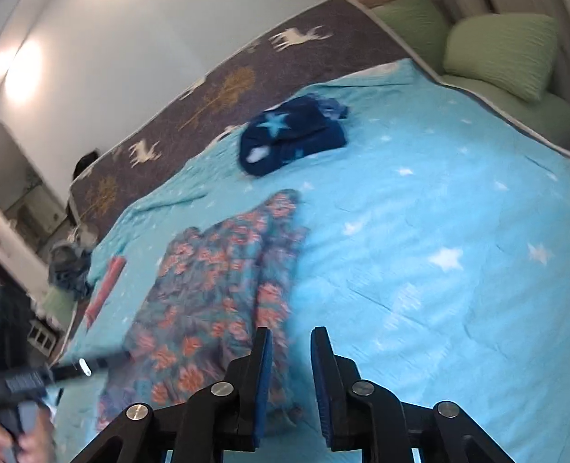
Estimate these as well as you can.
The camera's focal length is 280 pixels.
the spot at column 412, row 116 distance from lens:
54.6 cm
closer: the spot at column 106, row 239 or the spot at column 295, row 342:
the spot at column 295, row 342
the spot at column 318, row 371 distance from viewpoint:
8.6 cm
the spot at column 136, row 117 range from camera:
141.0 cm
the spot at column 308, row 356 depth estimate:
17.6 cm
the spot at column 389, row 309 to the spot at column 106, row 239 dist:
149.5 cm
